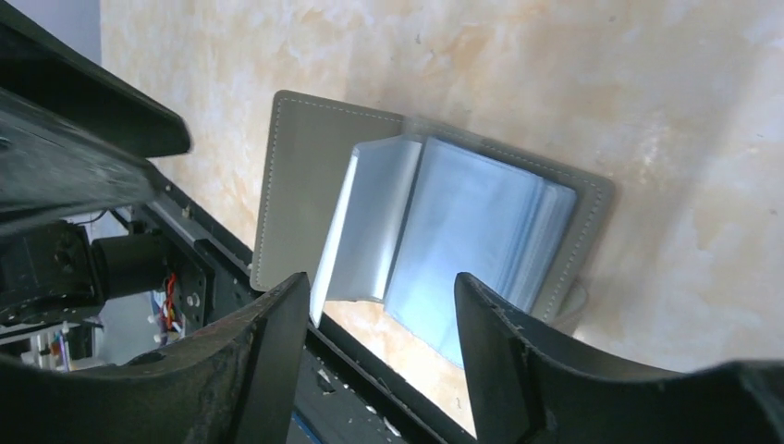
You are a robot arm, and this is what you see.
Prompt: If the end effector travels 100mm straight along where it's pointed, does it stop short of the small grey folding card holder at [333, 154]?
Response: No.

Prompt: Lateral shift needed to align the end effector with the small grey folding card holder at [333, 154]?
Response: Left 24mm.

